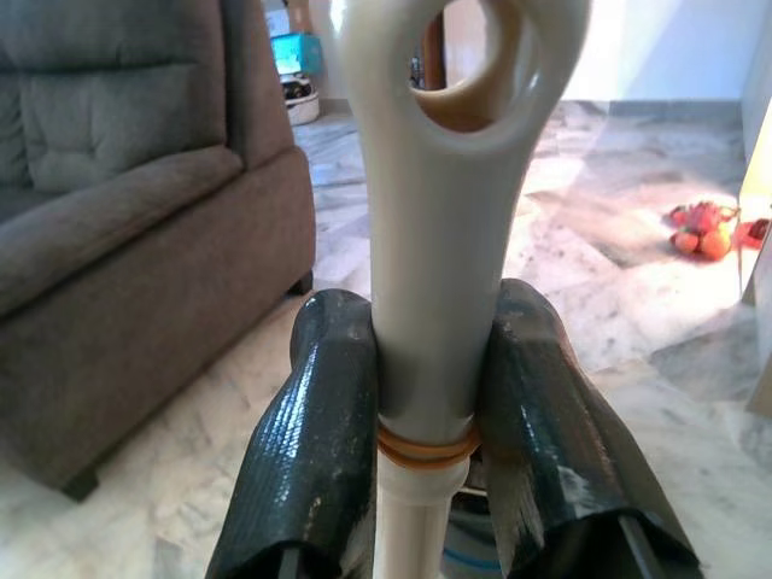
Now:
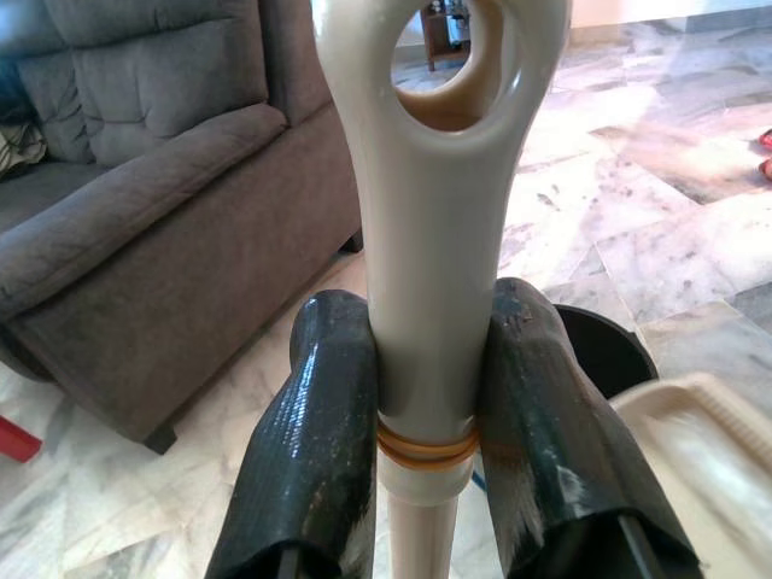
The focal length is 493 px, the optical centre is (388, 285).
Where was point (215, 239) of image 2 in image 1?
[162, 277]
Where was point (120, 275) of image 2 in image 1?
[56, 309]
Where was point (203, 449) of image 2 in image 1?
[129, 496]
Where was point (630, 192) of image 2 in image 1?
[562, 253]
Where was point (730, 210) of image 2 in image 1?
[647, 276]
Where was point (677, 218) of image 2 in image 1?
[602, 280]
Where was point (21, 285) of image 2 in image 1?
out of view
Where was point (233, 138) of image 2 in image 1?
[189, 178]
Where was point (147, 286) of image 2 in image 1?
[85, 322]
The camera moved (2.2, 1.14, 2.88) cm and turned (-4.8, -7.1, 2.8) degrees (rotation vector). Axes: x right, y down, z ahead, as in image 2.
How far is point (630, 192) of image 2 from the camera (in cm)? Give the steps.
Match in image 1: (562, 253)
Lens distortion: small
Without the rotation = (562, 253) rotated by (4.8, 7.1, -2.8) degrees = (633, 198)
Parallax in y = 198 - 192 = 6 px, too small to triangulate
Depth by eye: about 143.9 cm
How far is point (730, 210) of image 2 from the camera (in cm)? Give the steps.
Match in image 1: (647, 276)
Lens distortion: small
Without the rotation = (647, 276) rotated by (4.8, 7.1, -2.8) degrees = (731, 217)
Parallax in y = 217 - 210 = 7 px, too small to triangulate
Depth by eye: about 127.2 cm
